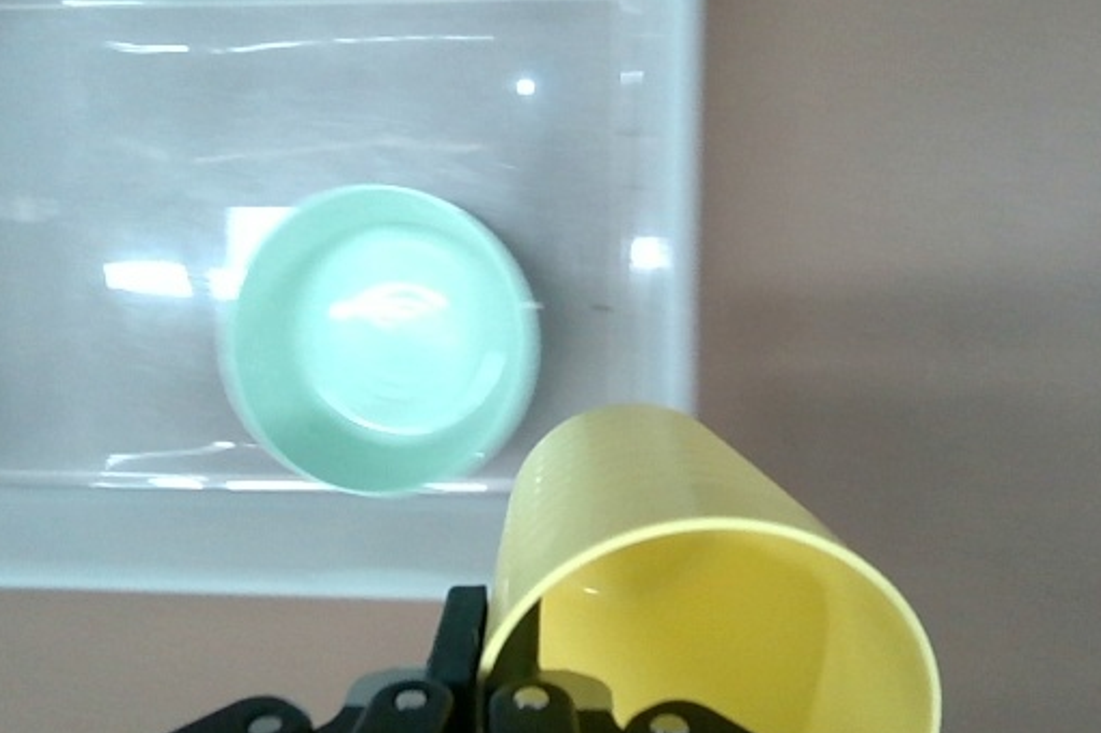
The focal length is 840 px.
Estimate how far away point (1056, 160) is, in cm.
34.7
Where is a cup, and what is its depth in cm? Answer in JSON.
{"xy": [712, 628], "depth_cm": 20.8}
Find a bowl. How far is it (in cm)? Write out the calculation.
Pixel: (382, 337)
Endpoints: (248, 264), (517, 423)
Apparent size = √((517 − 248)² + (423 − 264)²) = 312 px
Actual size ≈ 12.6 cm
Distance = focal length × actual size ÷ apparent size = 840 × 12.6 ÷ 312 = 33.9 cm
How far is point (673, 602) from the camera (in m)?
0.221
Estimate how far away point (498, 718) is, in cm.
11.4
